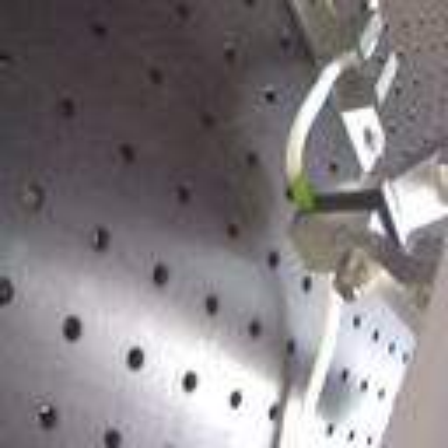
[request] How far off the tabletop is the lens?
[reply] 12.0 cm
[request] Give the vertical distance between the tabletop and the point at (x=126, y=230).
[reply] 0.0 cm
